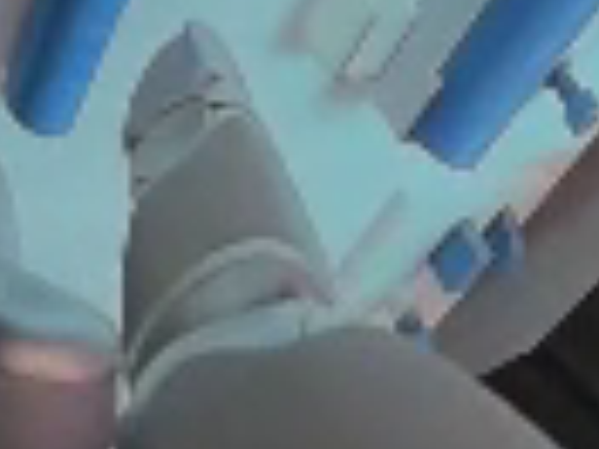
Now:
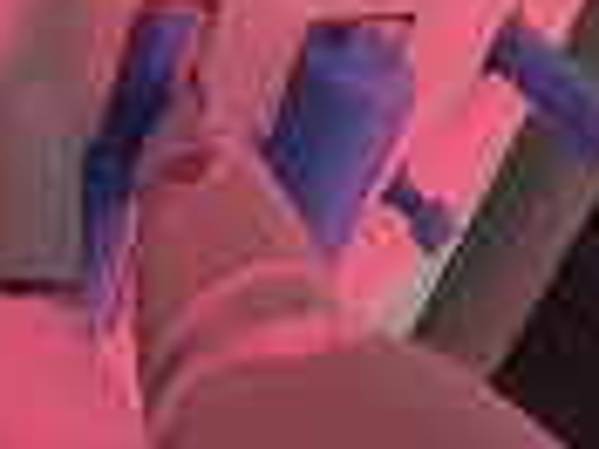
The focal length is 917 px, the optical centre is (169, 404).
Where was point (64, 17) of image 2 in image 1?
out of view
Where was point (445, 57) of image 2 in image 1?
out of view
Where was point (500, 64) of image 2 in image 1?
out of view
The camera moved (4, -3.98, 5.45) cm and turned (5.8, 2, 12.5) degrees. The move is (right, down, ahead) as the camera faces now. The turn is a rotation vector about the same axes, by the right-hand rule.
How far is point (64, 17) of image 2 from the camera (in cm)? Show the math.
Match in image 1: out of view, so can't triangulate
Estimated depth ~ 12.0 cm
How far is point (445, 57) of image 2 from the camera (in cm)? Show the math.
Match in image 1: out of view, so can't triangulate
Estimated depth ~ 22.6 cm
